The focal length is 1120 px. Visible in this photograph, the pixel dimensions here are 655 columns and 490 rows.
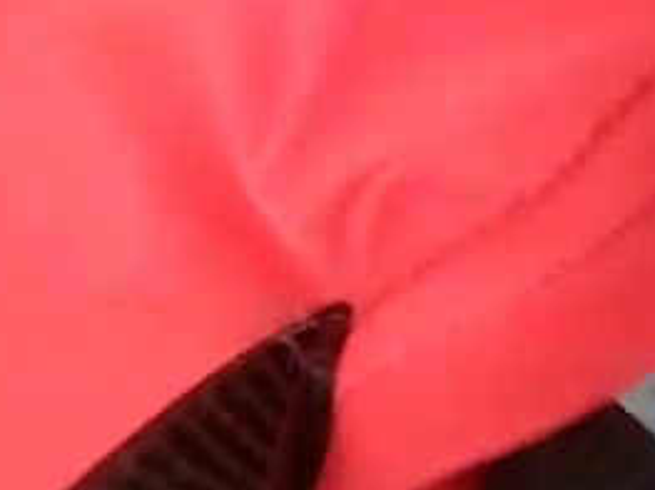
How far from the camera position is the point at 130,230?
0.14 metres

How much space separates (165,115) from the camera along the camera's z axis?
13.7 cm

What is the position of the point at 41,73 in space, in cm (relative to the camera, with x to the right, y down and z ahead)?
(-3.3, -2.0, 13.4)

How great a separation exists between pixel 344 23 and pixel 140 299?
0.04 meters

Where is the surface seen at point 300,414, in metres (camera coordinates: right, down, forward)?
(-0.003, 0.017, 0.115)

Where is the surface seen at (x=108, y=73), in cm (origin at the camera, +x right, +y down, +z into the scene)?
(-2.5, -2.0, 13.4)

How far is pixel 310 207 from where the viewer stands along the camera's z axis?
0.455 feet

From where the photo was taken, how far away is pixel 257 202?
0.14 meters

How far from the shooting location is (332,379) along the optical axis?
12.3cm

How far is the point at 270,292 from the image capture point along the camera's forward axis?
14.5 centimetres

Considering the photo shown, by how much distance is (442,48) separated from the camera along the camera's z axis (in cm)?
13.3

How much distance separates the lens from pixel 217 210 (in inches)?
5.58

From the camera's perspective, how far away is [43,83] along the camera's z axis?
13.5cm

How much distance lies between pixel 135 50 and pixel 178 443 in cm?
4.9
